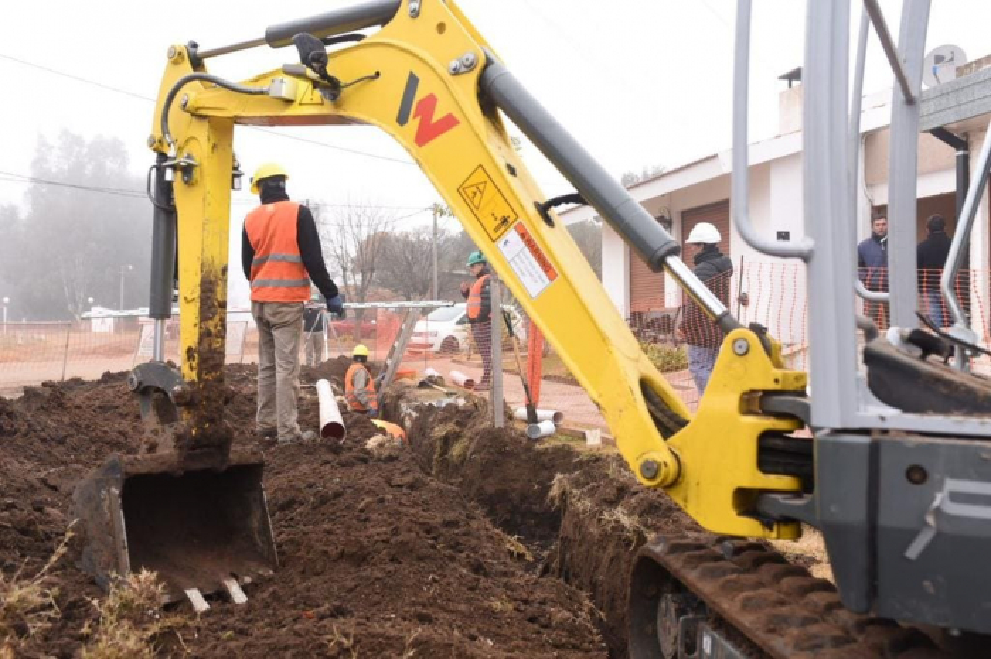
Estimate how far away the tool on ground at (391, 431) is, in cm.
928.1
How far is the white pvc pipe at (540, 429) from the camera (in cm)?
770.9
